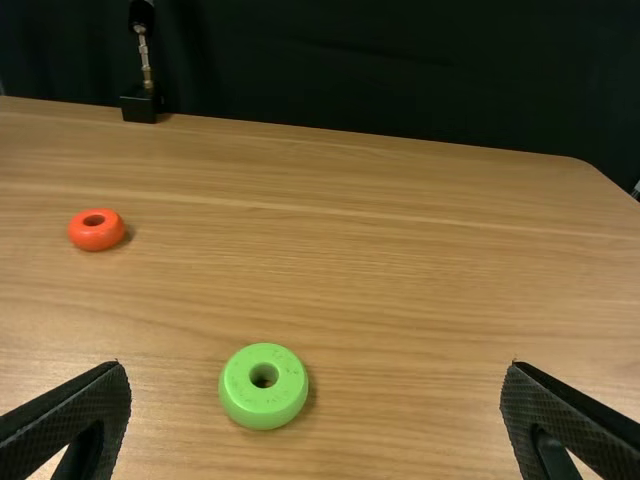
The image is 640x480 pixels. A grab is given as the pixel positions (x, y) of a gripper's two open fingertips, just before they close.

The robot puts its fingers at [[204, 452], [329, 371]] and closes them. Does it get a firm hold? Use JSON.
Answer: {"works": true}

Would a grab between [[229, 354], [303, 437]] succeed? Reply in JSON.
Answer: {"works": true}

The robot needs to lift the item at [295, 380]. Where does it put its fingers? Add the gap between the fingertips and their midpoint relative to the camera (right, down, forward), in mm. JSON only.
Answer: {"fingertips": [[201, 391], [323, 394]], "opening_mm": 74, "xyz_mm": [-31, 93, 237]}

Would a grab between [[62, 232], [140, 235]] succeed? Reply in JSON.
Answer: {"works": true}

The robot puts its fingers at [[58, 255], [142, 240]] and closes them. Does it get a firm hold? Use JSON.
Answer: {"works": false, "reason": "slips"}

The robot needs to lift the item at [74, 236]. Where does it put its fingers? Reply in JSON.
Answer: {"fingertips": [[57, 244], [138, 227]]}

